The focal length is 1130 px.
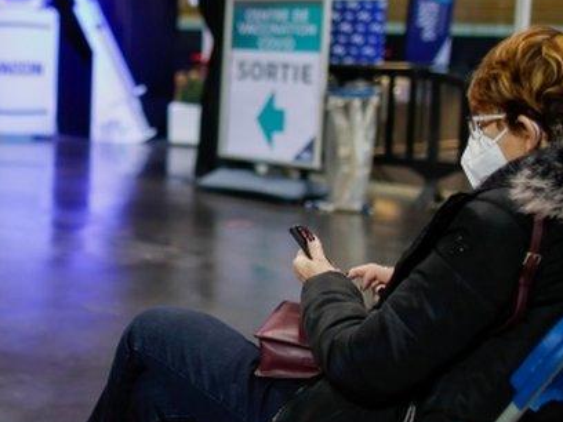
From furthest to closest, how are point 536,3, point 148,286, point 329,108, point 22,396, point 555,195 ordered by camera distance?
point 536,3 → point 329,108 → point 148,286 → point 22,396 → point 555,195

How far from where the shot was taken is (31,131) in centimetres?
1168

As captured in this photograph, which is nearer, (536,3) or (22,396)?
(22,396)

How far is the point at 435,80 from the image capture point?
804 cm

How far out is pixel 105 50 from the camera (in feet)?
38.8

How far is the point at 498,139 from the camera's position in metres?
1.89

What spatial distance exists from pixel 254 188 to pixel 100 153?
9.95ft

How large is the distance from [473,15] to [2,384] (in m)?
9.08

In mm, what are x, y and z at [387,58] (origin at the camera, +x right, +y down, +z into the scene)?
(1019, -1492, 11228)

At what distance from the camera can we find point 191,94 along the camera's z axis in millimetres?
11759

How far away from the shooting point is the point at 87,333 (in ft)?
14.1

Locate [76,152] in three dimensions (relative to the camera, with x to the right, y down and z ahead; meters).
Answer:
(-1.96, -0.56, 10.67)

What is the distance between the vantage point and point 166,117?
1230 centimetres

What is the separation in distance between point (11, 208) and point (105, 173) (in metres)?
2.12

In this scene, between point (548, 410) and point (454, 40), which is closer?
point (548, 410)

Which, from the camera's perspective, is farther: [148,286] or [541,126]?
[148,286]

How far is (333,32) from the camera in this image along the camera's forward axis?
27.8 ft

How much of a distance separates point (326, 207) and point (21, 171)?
110 inches

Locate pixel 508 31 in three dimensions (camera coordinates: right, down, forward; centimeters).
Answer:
(225, -180, 1164)

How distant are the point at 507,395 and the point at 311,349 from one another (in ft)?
1.01

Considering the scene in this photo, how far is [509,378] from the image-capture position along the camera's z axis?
167cm

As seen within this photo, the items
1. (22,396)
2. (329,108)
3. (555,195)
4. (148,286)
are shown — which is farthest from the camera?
(329,108)

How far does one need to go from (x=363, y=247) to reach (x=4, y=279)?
7.09 feet
